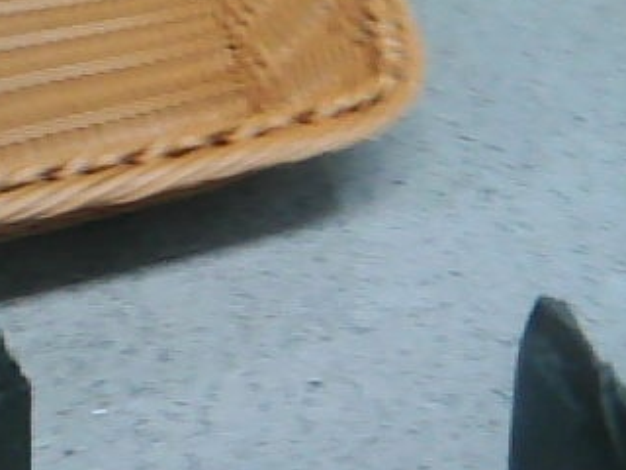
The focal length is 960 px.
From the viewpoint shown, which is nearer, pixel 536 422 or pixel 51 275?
pixel 536 422

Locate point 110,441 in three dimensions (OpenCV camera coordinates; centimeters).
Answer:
(-5.7, 5.8, 27.2)

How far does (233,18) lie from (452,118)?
88mm

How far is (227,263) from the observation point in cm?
30.8

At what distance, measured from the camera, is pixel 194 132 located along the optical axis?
0.251 metres

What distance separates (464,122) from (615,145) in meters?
0.055

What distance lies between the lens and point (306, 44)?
0.312 m

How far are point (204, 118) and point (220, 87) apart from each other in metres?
0.015

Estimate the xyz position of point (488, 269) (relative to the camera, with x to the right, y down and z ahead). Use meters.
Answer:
(0.057, 0.011, 0.316)

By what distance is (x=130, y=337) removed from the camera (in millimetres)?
290

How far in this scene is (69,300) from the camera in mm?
295

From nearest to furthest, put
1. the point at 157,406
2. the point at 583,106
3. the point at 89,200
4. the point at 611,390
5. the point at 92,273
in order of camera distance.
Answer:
1. the point at 611,390
2. the point at 89,200
3. the point at 157,406
4. the point at 92,273
5. the point at 583,106

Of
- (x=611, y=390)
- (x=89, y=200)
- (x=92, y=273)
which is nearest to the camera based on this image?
(x=611, y=390)

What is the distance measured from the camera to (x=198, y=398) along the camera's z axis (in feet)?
0.925

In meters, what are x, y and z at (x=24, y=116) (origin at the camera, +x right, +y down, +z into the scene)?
(-0.096, -0.039, 0.317)

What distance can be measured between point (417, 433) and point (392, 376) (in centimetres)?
1.9

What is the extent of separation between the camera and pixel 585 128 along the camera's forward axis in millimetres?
355

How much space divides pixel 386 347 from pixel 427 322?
17 millimetres

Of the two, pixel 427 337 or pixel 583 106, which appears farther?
pixel 583 106

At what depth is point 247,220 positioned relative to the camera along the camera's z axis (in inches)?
12.48

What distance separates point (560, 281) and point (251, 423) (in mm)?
113

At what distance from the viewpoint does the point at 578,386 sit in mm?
101

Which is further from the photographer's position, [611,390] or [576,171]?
[576,171]
